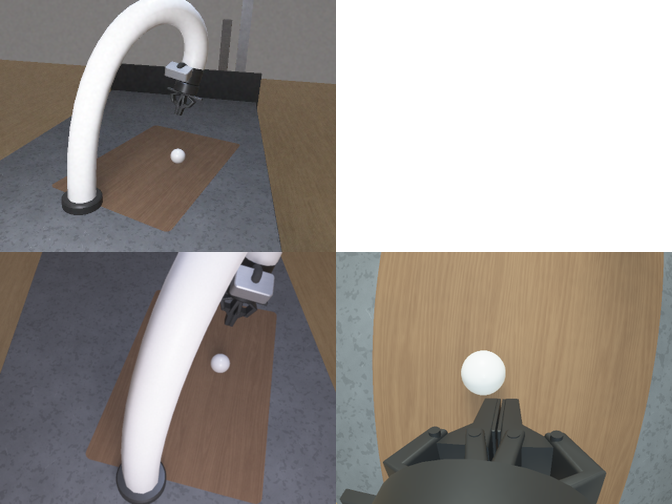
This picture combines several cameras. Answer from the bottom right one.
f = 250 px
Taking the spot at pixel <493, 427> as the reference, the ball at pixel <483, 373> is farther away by 13cm.
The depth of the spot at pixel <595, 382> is 28cm.
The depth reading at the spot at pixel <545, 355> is 27cm.
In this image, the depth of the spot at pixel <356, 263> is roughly 23cm.
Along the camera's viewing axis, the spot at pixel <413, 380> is 26cm out.
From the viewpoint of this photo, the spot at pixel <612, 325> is 27cm away.
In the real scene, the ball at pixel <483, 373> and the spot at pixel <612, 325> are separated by 16cm, point to point.
